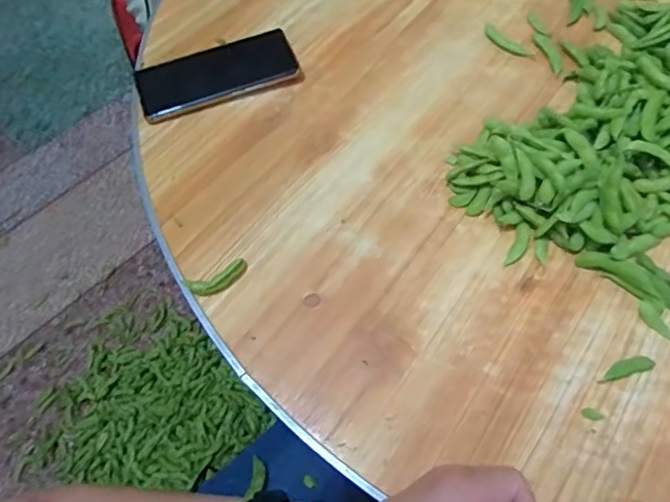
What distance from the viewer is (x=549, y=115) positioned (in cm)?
46.9

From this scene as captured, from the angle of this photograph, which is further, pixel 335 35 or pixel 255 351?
pixel 335 35

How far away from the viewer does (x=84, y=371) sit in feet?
3.814

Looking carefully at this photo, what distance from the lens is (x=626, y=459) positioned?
1.121 feet

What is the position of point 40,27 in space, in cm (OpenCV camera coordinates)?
(-88.5, -68.2, 163.7)

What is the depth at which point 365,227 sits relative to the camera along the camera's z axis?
45.7cm

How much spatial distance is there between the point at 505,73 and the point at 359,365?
36.1 centimetres

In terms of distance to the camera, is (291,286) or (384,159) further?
(384,159)

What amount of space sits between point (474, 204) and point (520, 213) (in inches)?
1.68

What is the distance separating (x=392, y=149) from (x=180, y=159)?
20.7cm

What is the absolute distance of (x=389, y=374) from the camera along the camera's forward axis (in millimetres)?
387

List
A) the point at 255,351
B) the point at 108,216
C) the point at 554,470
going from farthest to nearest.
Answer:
1. the point at 108,216
2. the point at 255,351
3. the point at 554,470

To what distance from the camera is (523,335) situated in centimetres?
39.5

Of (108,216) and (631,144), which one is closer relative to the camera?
(631,144)

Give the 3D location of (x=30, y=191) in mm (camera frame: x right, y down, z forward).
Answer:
(-780, -156, 1400)

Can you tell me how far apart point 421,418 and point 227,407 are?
2.509 ft

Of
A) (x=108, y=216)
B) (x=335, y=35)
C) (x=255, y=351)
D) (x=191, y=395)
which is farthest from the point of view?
(x=108, y=216)

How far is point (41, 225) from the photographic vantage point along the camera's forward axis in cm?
135.0

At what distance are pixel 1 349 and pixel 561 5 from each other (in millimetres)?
1264

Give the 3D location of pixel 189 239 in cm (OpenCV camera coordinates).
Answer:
(-12.6, -1.0, 46.2)

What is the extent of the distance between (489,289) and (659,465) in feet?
0.567

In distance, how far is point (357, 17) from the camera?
602 mm

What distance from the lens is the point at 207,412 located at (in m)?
1.043
